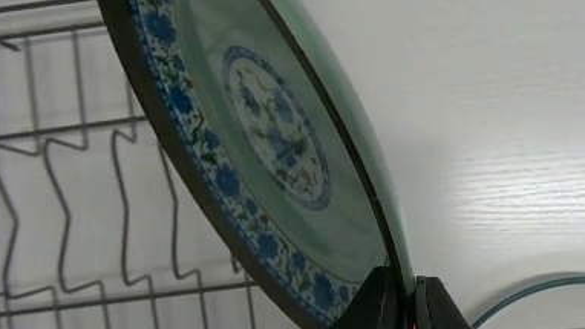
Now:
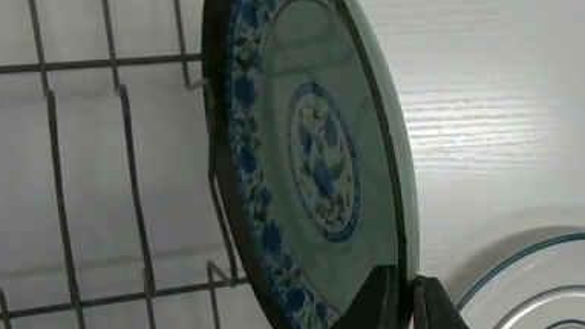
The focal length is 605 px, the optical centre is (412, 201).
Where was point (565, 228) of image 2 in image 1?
[574, 274]
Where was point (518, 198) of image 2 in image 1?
[524, 245]
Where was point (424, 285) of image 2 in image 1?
on the gripper
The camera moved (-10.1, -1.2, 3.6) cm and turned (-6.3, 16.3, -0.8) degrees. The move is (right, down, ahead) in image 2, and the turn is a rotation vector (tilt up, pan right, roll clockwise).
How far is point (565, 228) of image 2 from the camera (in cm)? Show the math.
Same point in image 1: (574, 274)
Lens distortion: small
Without the rotation = (574, 274) rotated by (6.3, -16.3, 0.8) degrees = (397, 206)
Parallax in x = 397 - 565 = -168 px
Pixels from centre = 397 - 412 = -15 px
Depth = (focal length × move right - pixels from centre × move ahead) / parallax = (605 × (-10.1) - (-15) × 3.6) / (-168) = (-6110.5 - (-54)) / (-168) = -6056.5 / (-168) = 36.1 cm
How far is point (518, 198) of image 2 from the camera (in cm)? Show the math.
Same point in image 1: (524, 245)
Lens distortion: small
Without the rotation = (524, 245) rotated by (6.3, -16.3, 0.8) degrees = (350, 178)
Parallax in x = 350 - 518 = -168 px
Pixels from centre = 350 - 412 = -62 px
Depth = (focal length × move right - pixels from centre × move ahead) / parallax = (605 × (-10.1) - (-62) × 3.6) / (-168) = (-6110.5 - (-223.2)) / (-168) = -5887.3 / (-168) = 35.0 cm
